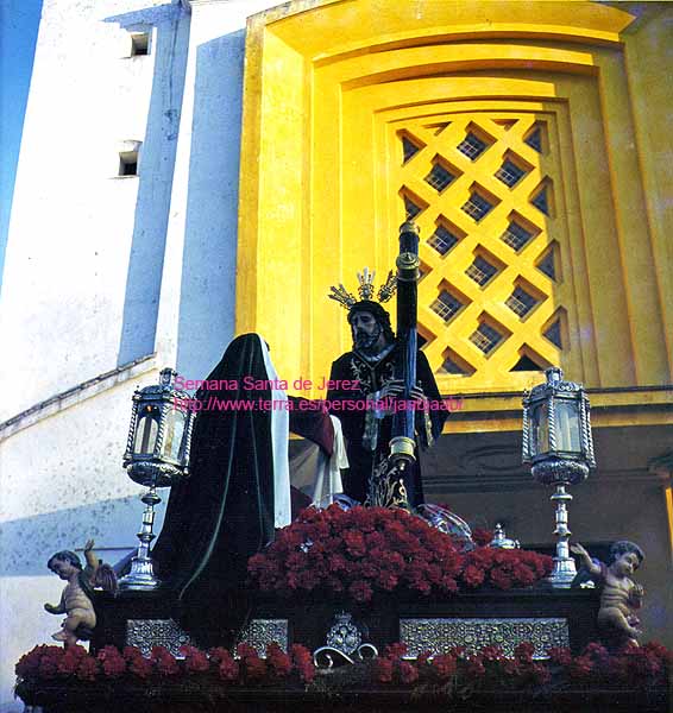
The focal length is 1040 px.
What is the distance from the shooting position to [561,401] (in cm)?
604

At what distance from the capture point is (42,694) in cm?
515

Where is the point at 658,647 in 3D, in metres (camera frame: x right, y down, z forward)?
(1.53, 1.38, 4.96)

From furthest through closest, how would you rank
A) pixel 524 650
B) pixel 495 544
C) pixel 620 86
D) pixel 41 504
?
pixel 620 86 > pixel 41 504 > pixel 495 544 > pixel 524 650

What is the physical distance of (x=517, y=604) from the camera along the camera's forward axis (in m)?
5.29

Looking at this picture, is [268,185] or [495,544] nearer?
[495,544]

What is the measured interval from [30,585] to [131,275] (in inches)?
119

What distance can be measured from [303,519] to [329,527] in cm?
17

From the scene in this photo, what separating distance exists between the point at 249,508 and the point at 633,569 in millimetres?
2077

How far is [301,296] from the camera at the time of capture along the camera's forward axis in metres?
9.20

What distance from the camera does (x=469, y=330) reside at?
9148 millimetres

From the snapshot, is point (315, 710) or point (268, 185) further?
point (268, 185)

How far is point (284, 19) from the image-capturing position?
10.0 m

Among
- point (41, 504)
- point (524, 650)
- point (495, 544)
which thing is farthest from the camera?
point (41, 504)

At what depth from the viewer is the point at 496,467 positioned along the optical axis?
28.2 ft

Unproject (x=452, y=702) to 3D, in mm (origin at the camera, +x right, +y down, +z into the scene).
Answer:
(547, 1635, 4930)

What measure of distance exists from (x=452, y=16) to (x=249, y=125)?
7.59 ft

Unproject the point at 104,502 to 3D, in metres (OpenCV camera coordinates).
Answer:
(-1.81, 1.13, 8.12)

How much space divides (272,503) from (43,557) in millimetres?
2810

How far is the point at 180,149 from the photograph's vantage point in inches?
387

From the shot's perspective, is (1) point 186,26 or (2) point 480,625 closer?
(2) point 480,625

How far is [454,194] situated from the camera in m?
9.72

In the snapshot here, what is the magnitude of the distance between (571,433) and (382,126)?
16.8 feet
